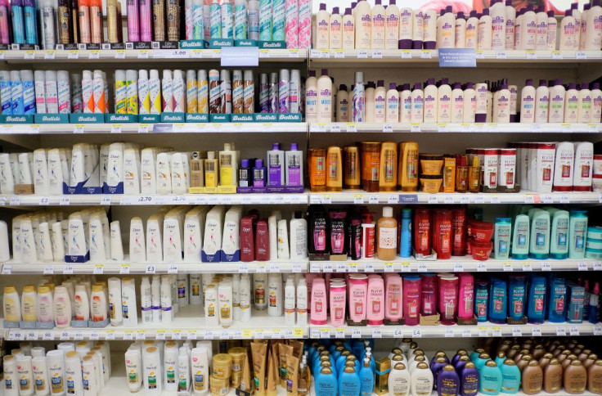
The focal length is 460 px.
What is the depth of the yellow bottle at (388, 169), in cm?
300.4
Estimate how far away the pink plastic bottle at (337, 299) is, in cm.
302.0
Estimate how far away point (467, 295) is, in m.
3.07
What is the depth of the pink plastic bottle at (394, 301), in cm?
306.6
